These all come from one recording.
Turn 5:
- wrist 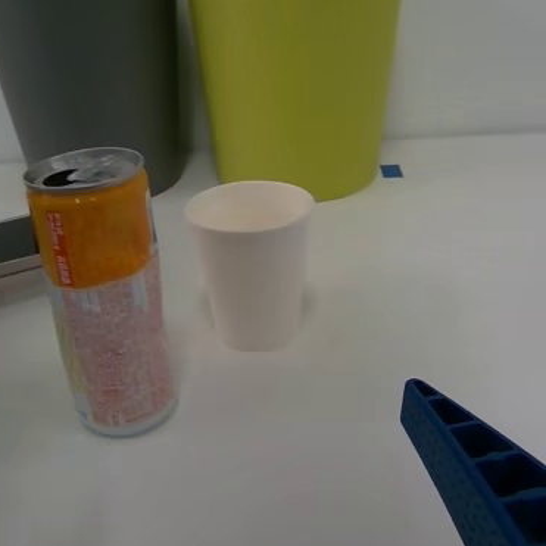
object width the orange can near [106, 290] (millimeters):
49
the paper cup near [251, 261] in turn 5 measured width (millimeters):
57
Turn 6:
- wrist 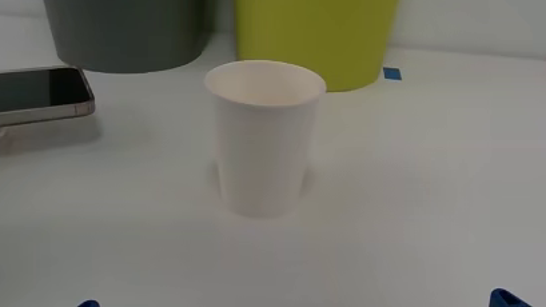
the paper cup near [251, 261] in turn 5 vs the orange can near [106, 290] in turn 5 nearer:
orange can
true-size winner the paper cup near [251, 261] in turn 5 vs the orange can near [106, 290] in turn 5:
orange can
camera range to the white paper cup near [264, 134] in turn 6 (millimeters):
290
